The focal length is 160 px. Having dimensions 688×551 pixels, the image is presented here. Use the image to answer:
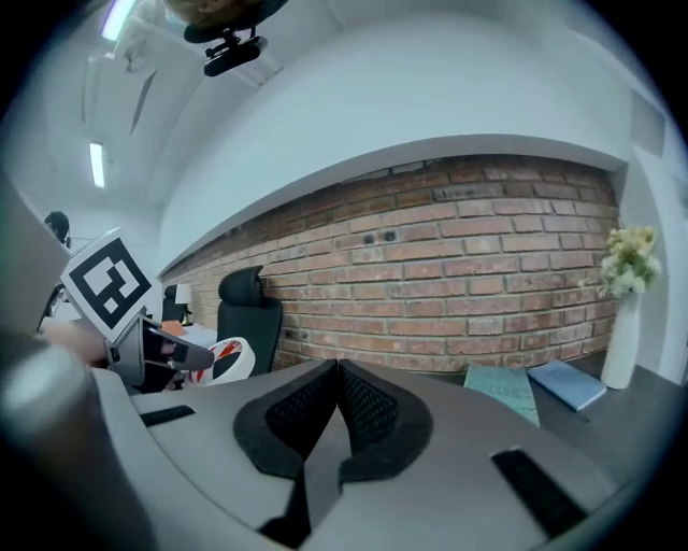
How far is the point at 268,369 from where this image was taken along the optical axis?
0.512 m

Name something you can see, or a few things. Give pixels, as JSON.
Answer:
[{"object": "roll", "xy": [232, 362]}]

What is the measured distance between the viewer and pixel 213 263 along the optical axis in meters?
1.025

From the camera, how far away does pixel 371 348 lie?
520 millimetres

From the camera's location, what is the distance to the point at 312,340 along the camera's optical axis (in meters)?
0.622

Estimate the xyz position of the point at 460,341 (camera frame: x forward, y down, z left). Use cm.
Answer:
(40.2, 18.8, -35.0)

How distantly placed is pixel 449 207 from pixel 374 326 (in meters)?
0.452

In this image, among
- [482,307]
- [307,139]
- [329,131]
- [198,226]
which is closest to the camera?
[482,307]

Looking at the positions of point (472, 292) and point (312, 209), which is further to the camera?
point (312, 209)

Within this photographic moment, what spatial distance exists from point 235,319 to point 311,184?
674 millimetres

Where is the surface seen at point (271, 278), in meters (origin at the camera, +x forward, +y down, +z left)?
(0.730, -0.001, 0.337)

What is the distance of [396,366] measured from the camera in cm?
47.9

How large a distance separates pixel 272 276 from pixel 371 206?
0.530 metres

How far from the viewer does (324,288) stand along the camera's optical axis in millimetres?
605

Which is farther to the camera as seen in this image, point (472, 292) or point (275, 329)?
point (275, 329)

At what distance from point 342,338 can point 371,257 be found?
11.97 inches

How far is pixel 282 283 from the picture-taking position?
69.9cm

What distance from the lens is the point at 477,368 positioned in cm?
34.3
